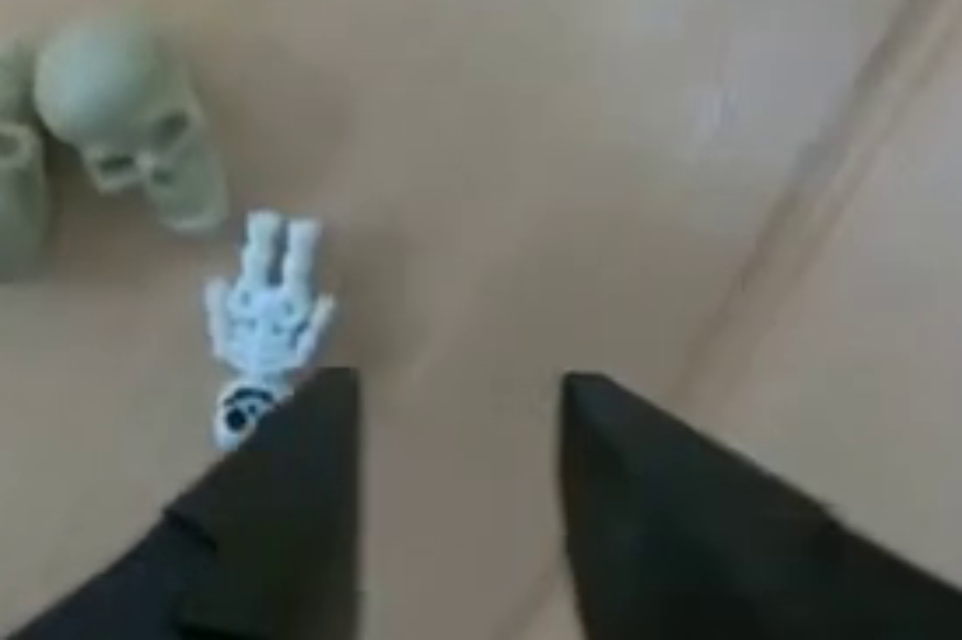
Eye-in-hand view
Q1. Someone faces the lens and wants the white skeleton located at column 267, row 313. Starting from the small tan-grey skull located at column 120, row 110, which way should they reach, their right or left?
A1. left

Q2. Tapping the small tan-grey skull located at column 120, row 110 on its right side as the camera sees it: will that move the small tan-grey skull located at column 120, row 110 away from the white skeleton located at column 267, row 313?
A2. yes

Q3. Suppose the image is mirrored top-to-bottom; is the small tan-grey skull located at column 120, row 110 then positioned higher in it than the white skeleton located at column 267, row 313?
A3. no

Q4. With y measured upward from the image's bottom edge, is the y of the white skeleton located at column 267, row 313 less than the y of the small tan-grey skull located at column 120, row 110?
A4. yes

